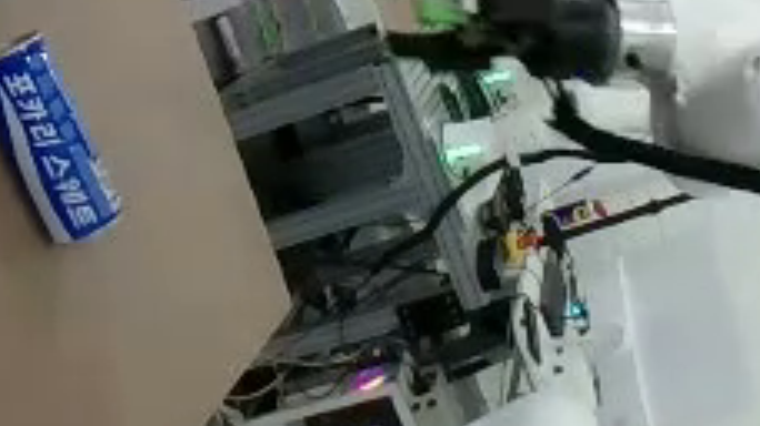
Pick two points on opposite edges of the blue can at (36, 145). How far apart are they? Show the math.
Physical size ≈ 5.1 cm
Endpoints: (11, 158), (83, 124)
Size in the image = √((83 − 11)² + (158 − 124)²) = 80 px
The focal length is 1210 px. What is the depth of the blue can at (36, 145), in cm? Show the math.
Depth = focal length × physical size / size in the image = 1210 × 5.1 / 80 = 77.1 cm
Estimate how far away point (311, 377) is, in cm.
309.6
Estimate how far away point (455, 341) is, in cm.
320.3
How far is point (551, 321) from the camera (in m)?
2.868
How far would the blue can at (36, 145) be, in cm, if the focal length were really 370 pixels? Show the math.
Depth = focal length × physical size / size in the image = 370 × 5.1 / 80 = 23.6 cm
